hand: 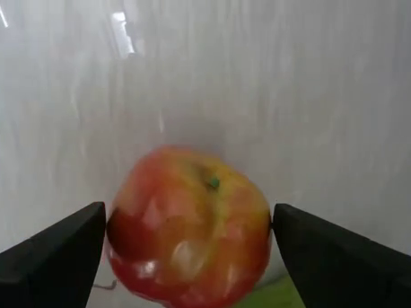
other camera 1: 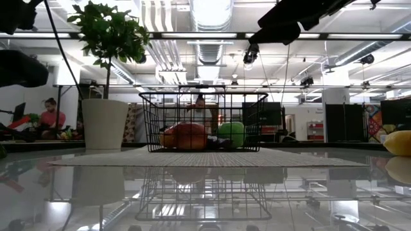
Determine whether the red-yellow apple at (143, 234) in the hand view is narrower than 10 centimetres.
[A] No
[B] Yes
[B] Yes

